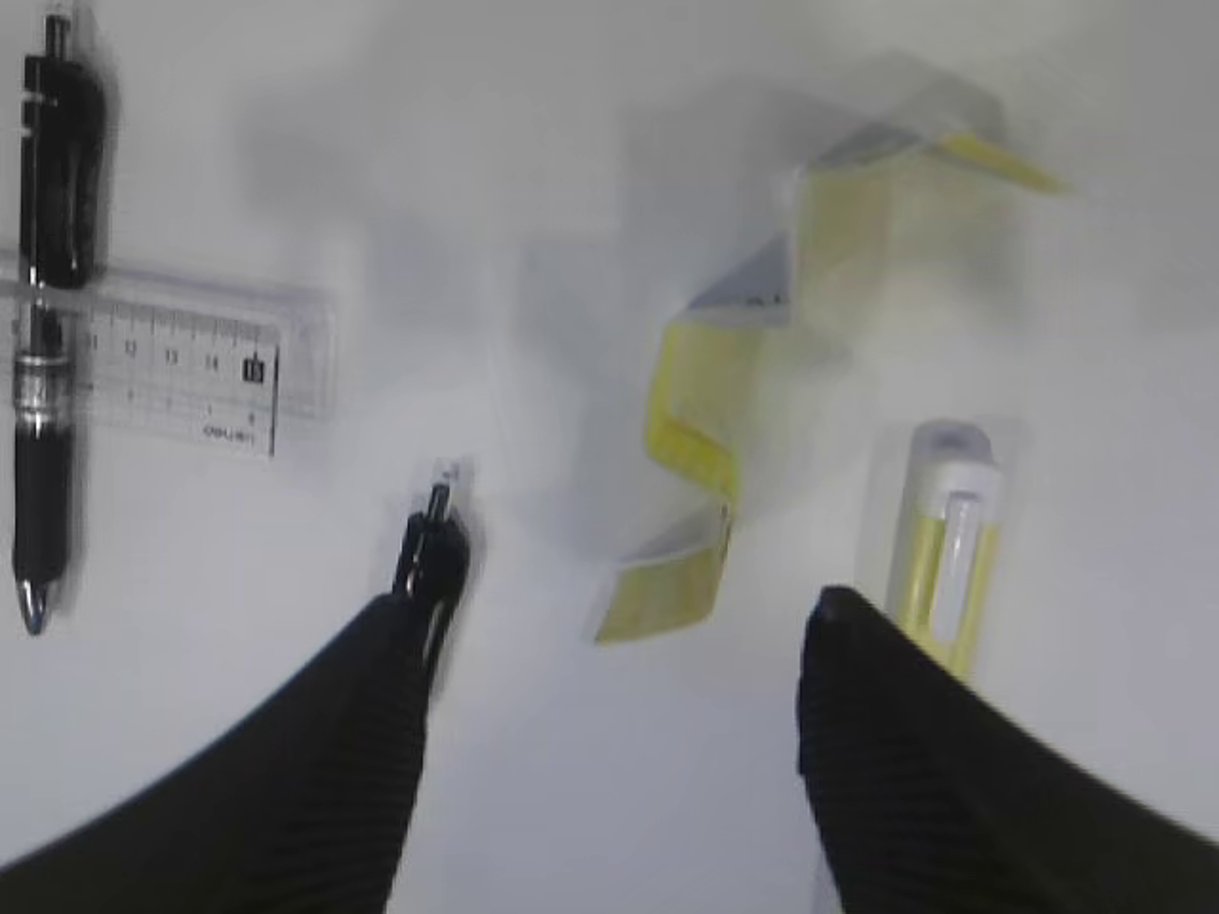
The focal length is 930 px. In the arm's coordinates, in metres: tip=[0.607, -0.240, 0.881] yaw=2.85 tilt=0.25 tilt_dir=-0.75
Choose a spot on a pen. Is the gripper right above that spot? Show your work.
Pen: pixel (65, 105)
Where the gripper would land: (679, 427)
Gap right in the picture: about -0.138 m
Gap up in the picture: about 0.063 m
Picture right, in the arm's axes = (cos(yaw), sin(yaw)) = (cos(2.85), sin(2.85)) = (-0.958, 0.287)
Picture up, in the arm's axes = (-sin(yaw), cos(yaw)) = (-0.287, -0.958)
Move = gap right * picture right + gap up * picture up = -0.138 * (-0.958, 0.287) + 0.063 * (-0.287, -0.958) = (0.114, -0.100) m
Target = tip + move = (0.607, -0.240) + (0.114, -0.100) = (0.721, -0.340) m
Distance to move = sqrt(0.114^2 + (-0.100)^2) = 0.152 m
Lined up (within 0.02 m)? 0.152 >= 0.02, so no
